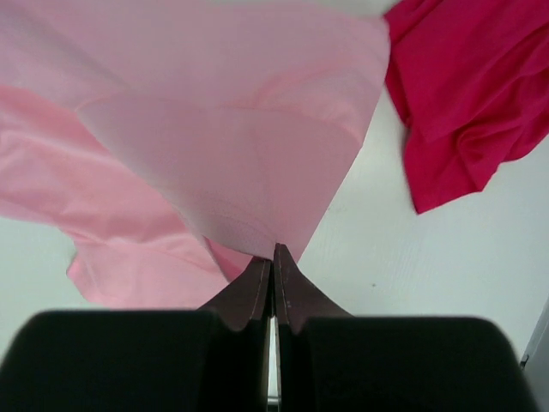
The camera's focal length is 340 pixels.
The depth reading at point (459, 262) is 0.391 metres.
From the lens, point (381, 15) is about 0.305 metres away.
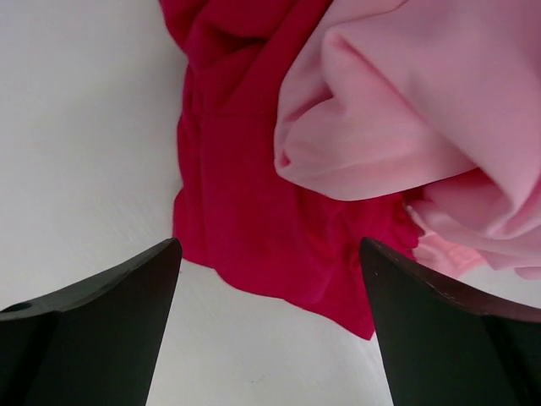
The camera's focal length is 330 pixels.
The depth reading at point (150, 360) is 0.116 metres.
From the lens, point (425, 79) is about 0.133 metres away.
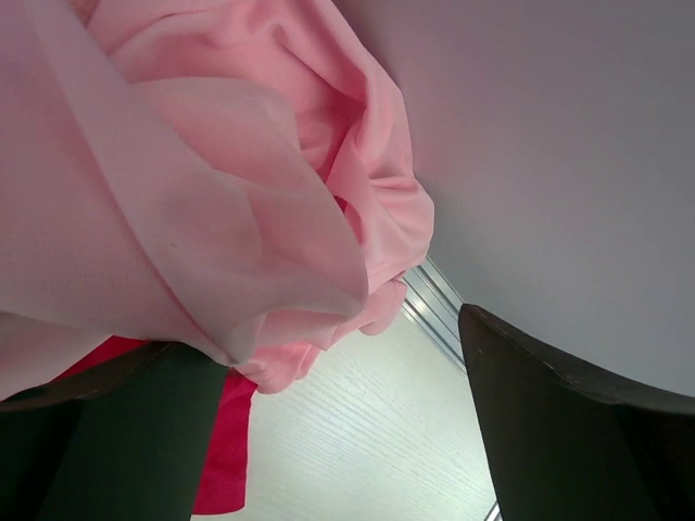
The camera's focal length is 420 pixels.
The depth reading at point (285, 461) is 0.294 metres.
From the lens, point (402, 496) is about 0.363 metres away.
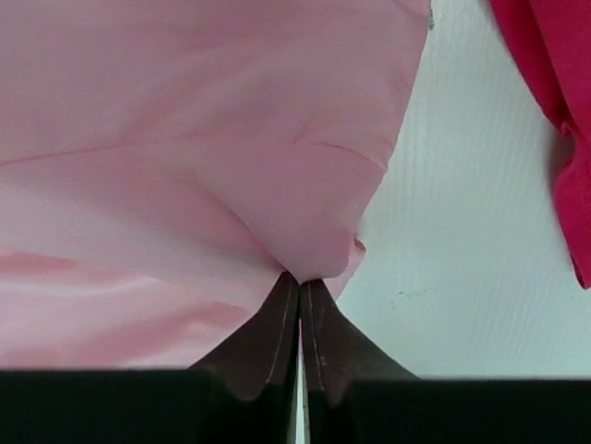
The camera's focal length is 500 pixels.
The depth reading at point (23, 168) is 0.218 metres.
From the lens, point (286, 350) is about 0.088 metres away.
